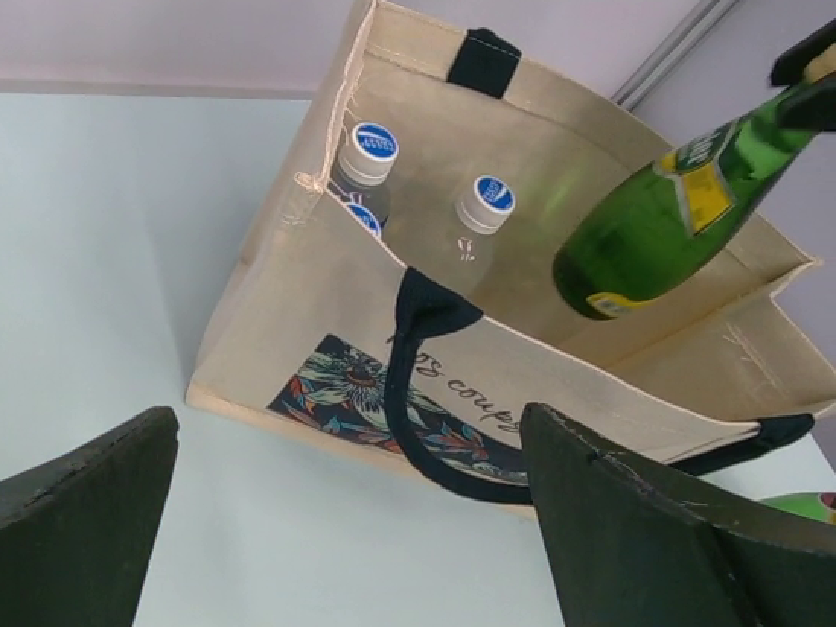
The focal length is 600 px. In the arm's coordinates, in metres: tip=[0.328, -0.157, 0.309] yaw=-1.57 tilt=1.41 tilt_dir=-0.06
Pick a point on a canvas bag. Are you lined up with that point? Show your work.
Canvas bag: at (337, 349)
Where the gripper would land if lowered vertically: (197, 581)
Gap right in the image ~ 0.046 m
Gap up in the image ~ 0.106 m
Image right, in the arm's axes = (cos(yaw), sin(yaw)) = (cos(-1.57), sin(-1.57)) = (0.001, -1.000)
Image up, in the arm's axes = (-sin(yaw), cos(yaw)) = (1.000, 0.001)
Move = gap right * image right + gap up * image up = 0.046 * (0.001, -1.000) + 0.106 * (1.000, 0.001) = (0.106, -0.046) m
New position = tip + move = (0.328, -0.157) + (0.106, -0.046) = (0.434, -0.203) m
Length of the move = sqrt(0.106**2 + (-0.046)**2) = 0.116 m
Lined up (within 0.02 m)? 0.116 >= 0.02, so no
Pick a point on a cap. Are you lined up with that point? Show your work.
Cap: at (486, 204)
Where the gripper would land if lowered vertically: (197, 581)
Gap right in the image ~ 0.119 m
Gap up in the image ~ 0.188 m
Image right, in the arm's axes = (cos(yaw), sin(yaw)) = (cos(-1.57), sin(-1.57)) = (0.001, -1.000)
Image up, in the arm's axes = (-sin(yaw), cos(yaw)) = (1.000, 0.001)
Move = gap right * image right + gap up * image up = 0.119 * (0.001, -1.000) + 0.188 * (1.000, 0.001) = (0.188, -0.119) m
New position = tip + move = (0.328, -0.157) + (0.188, -0.119) = (0.516, -0.276) m
Length of the move = sqrt(0.188**2 + (-0.119)**2) = 0.222 m
Lined up (within 0.02 m)? 0.222 >= 0.02, so no
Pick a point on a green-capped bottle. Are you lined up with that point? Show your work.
Green-capped bottle: at (678, 212)
Where the gripper would land if lowered vertically: (197, 581)
Gap right in the image ~ 0.197 m
Gap up in the image ~ 0.157 m
Image right, in the arm's axes = (cos(yaw), sin(yaw)) = (cos(-1.57), sin(-1.57)) = (0.001, -1.000)
Image up, in the arm's axes = (-sin(yaw), cos(yaw)) = (1.000, 0.001)
Move = gap right * image right + gap up * image up = 0.197 * (0.001, -1.000) + 0.157 * (1.000, 0.001) = (0.157, -0.197) m
New position = tip + move = (0.328, -0.157) + (0.157, -0.197) = (0.485, -0.354) m
Length of the move = sqrt(0.157**2 + (-0.197)**2) = 0.252 m
Lined up (within 0.02 m)? 0.252 >= 0.02, so no
